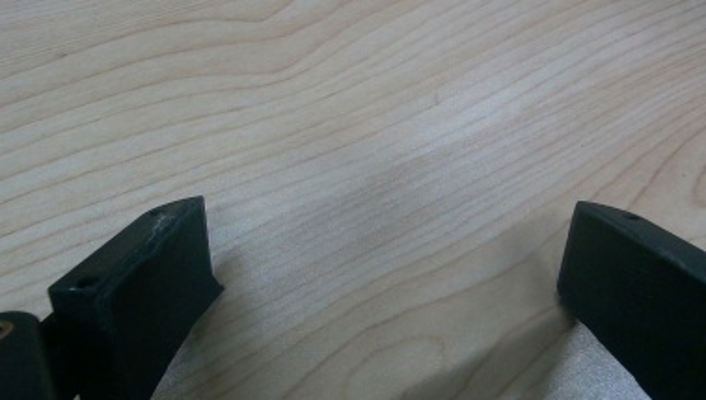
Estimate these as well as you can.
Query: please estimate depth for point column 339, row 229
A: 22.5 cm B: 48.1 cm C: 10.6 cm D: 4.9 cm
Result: C
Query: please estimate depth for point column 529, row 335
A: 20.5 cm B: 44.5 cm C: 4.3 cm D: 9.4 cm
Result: D
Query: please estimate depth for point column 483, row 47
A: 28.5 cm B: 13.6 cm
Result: B
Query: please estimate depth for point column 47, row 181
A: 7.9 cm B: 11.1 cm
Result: B
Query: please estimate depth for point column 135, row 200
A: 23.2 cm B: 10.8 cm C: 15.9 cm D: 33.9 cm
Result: B
